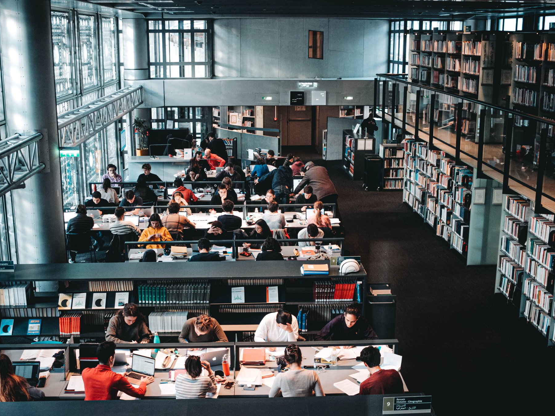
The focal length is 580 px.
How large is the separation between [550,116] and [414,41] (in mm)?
6012

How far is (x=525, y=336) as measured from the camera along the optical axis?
7924 millimetres

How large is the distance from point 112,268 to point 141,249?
1462 millimetres

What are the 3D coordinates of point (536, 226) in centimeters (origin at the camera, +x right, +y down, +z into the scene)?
(349, 25, 794)

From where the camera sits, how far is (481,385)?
6.69m

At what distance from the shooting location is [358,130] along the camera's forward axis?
55.0 feet

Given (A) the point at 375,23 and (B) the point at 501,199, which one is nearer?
(B) the point at 501,199

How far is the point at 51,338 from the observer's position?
6732mm

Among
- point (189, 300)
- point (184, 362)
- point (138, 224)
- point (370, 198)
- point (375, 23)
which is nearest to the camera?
point (184, 362)

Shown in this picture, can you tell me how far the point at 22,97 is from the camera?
7.61 meters

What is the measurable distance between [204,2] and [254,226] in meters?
4.63

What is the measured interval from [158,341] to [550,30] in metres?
8.80

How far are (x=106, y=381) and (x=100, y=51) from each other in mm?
11396

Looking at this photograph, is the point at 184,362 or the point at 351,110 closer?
the point at 184,362

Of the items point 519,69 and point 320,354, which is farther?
point 519,69

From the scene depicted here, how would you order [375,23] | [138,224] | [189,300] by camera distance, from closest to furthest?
[189,300], [138,224], [375,23]

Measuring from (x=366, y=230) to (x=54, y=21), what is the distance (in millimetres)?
7538

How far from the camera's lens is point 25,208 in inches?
317

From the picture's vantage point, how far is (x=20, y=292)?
261 inches

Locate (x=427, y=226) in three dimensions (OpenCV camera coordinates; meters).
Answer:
(3.26, 0.40, 12.76)

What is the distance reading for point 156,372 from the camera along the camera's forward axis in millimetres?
5561

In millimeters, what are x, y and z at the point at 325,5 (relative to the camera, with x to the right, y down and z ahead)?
(986, -4178, 12064)

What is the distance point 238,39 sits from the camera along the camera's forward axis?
19.2 meters
